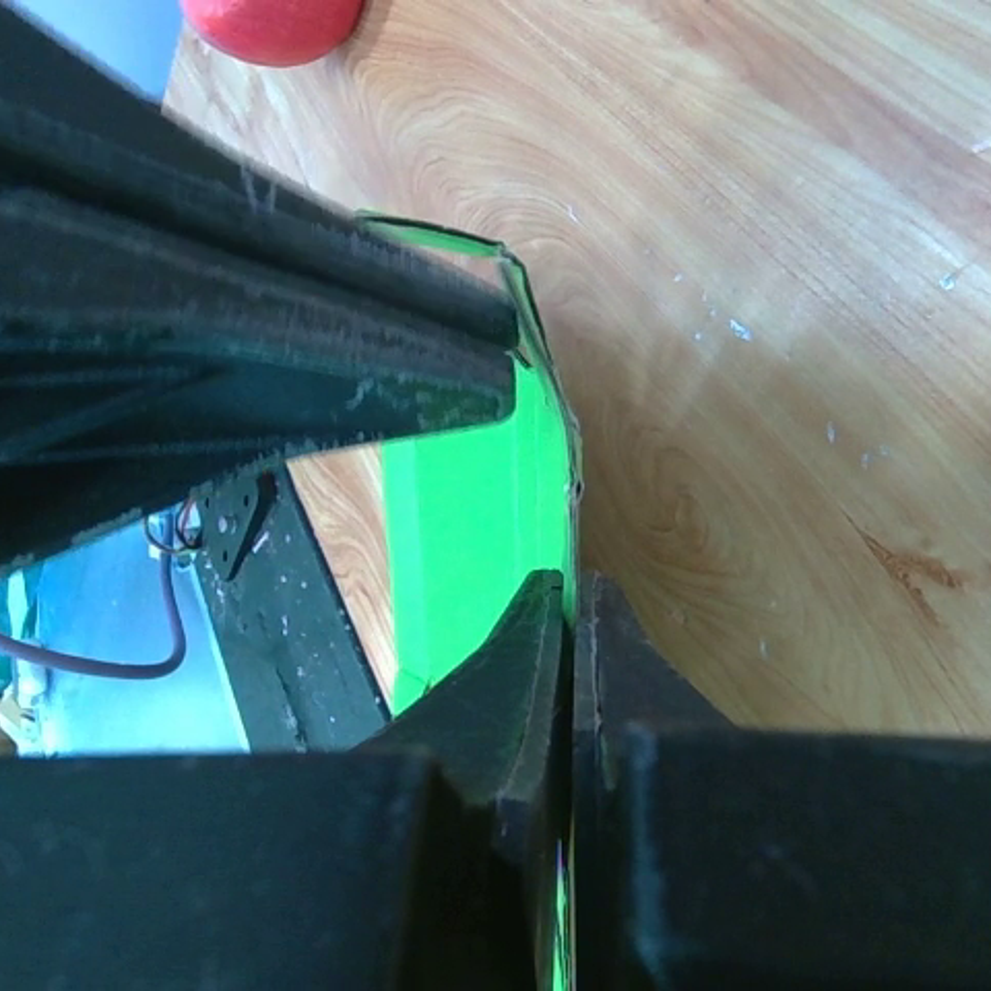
How far is the small red ball laterally from where the fingertips are in m? left 0.118 metres
How far must you still advance to be level with the small red ball in m? 0.292 metres
